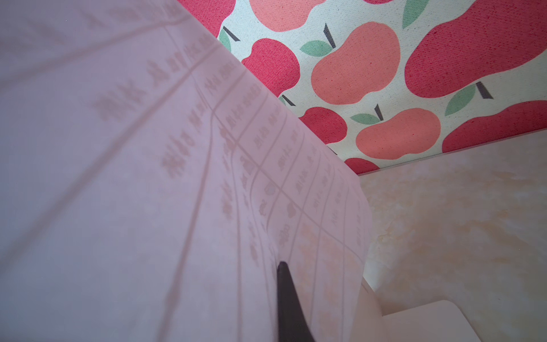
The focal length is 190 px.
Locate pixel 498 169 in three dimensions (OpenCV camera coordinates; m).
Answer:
(0.416, 0.007, 0.355)

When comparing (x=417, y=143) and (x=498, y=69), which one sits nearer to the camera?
(x=498, y=69)

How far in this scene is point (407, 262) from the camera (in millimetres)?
378

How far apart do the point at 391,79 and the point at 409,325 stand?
429mm

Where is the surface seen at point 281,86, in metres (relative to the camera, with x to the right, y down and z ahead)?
(0.017, -0.197, 0.511)

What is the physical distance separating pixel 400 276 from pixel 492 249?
0.145 m

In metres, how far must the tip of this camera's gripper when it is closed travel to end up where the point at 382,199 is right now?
0.489

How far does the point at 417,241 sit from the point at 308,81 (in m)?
0.404

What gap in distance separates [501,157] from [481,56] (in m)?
0.181

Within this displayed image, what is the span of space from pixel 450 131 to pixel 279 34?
0.433 meters

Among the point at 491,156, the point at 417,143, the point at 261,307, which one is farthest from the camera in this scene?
the point at 417,143

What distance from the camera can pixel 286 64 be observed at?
46.3 cm

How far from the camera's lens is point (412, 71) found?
0.377m

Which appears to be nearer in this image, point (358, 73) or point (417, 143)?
point (358, 73)

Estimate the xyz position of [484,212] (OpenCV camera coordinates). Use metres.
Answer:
(0.369, 0.078, 0.337)

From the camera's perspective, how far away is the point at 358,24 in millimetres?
356

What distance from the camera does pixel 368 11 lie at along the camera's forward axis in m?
0.338

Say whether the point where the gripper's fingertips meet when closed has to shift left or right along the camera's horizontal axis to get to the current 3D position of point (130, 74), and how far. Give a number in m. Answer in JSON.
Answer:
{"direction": "left", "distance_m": 0.044}

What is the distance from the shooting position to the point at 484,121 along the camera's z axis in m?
0.389

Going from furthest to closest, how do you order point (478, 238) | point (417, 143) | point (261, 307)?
point (417, 143)
point (478, 238)
point (261, 307)

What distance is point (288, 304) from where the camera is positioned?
69 millimetres

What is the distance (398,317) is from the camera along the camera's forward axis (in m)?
0.342

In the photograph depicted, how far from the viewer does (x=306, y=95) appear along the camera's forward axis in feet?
1.650

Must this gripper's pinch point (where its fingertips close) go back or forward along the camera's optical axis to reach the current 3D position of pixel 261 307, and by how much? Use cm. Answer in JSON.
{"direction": "back", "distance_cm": 2.6}

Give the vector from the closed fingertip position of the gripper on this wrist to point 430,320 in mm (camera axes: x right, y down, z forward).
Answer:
(251, 184, 214)

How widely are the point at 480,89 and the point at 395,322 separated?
1.403 ft

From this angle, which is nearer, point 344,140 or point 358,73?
point 358,73
